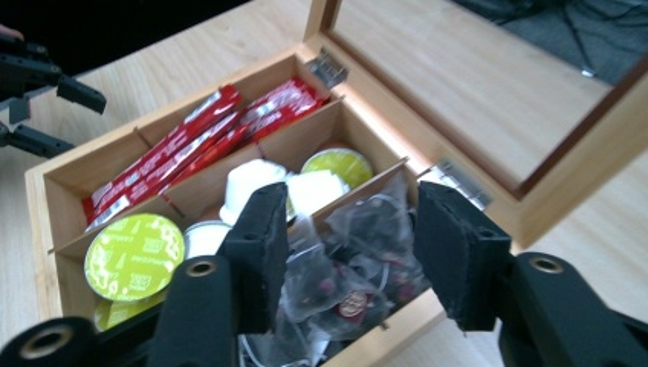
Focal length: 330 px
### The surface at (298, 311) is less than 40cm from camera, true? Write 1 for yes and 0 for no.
1

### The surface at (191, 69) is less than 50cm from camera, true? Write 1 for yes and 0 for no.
1

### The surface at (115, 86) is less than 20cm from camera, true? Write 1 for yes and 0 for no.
0

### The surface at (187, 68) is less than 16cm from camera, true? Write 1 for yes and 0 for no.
0

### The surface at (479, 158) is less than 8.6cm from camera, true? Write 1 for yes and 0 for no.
0

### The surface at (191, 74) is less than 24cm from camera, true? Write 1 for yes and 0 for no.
0

